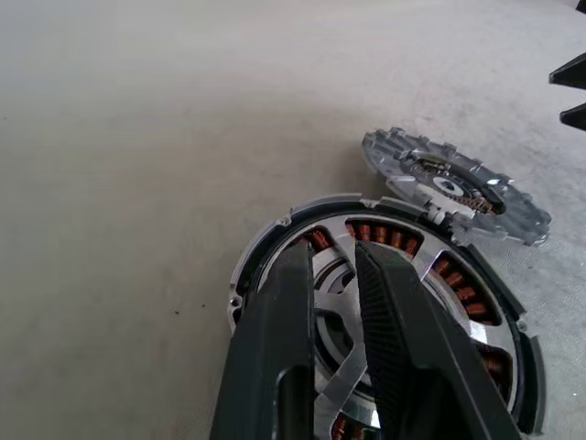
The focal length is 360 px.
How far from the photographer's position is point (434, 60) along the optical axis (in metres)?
0.299

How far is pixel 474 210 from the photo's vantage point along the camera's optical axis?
144mm

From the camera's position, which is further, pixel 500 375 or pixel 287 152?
pixel 287 152

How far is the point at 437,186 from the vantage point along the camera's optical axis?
0.503 feet

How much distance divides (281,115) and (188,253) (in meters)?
0.109

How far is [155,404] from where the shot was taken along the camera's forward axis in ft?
0.333

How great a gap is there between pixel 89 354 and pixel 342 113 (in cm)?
18.3

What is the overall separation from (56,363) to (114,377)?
0.017m

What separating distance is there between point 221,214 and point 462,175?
114mm

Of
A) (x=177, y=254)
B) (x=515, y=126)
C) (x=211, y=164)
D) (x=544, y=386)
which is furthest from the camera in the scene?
(x=515, y=126)

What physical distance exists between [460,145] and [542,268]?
0.301 ft

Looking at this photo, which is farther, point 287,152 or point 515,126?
point 515,126

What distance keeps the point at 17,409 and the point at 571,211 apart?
0.825 feet

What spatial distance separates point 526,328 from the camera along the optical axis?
0.362ft

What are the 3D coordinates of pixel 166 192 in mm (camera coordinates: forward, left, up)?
(157, 55, 13)

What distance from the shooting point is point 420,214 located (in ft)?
0.444

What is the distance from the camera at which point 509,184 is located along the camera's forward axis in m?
0.178

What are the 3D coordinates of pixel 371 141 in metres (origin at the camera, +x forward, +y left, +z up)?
(0.177, -0.038, 0.039)

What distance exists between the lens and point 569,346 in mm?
137

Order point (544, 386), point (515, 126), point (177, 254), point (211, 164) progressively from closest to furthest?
1. point (544, 386)
2. point (177, 254)
3. point (211, 164)
4. point (515, 126)

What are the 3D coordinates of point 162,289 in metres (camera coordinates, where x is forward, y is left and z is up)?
(0.126, 0.046, -0.024)

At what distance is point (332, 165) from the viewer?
0.188 metres
